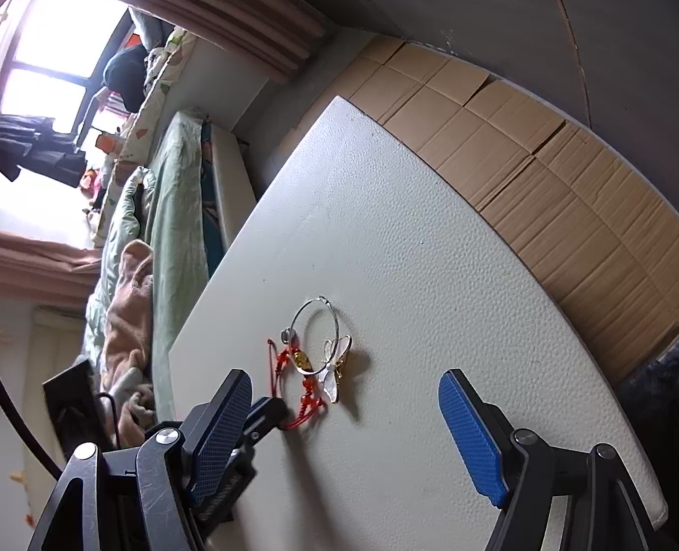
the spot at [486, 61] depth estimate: 0.582m
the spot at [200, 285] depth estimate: 0.603m
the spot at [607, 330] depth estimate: 0.363m
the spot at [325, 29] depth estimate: 1.219m
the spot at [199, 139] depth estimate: 1.130m
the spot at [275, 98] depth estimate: 1.485m
